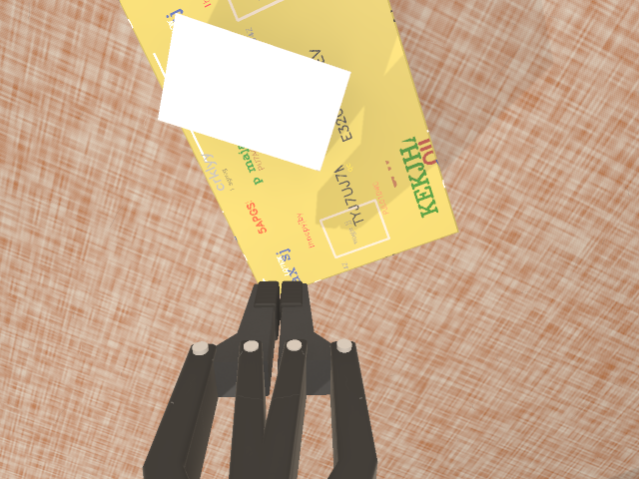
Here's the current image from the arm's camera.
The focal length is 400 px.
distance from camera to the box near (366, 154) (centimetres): 17.1
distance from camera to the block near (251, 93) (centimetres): 13.5
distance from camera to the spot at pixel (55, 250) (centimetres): 28.3
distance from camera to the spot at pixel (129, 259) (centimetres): 28.3
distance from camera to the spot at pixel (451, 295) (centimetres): 28.4
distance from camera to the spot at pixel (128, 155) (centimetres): 25.9
